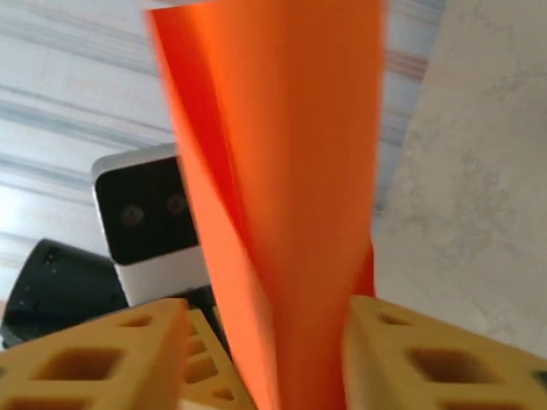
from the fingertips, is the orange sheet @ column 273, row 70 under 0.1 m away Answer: Yes.
